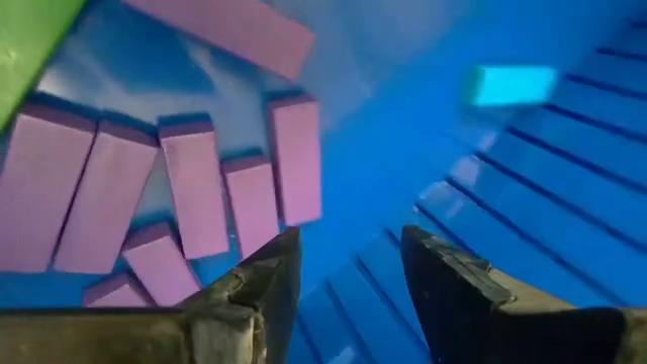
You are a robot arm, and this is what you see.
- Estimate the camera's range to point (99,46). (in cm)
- That's 13.1 centimetres.
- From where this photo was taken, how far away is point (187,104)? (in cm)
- 15.6 centimetres, roughly.
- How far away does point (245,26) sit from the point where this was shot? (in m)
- Looks like 0.139 metres.
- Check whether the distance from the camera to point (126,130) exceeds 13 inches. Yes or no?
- No.
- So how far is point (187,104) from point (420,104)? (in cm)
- Roughly 14.0 centimetres.
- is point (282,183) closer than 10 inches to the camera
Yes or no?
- Yes.
